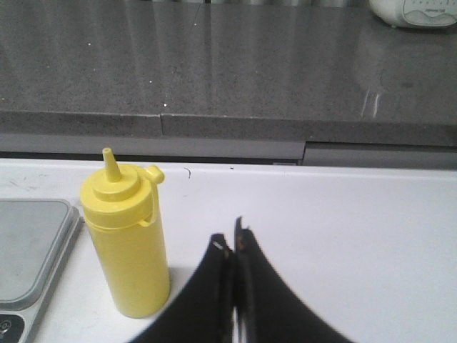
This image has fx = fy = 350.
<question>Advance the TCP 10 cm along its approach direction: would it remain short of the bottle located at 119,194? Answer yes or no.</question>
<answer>yes</answer>
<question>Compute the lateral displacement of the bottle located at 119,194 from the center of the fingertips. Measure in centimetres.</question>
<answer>For the bottle located at 119,194: 8.8 cm left.</answer>
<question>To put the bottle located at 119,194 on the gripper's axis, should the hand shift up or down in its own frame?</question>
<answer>You'd move down.</answer>
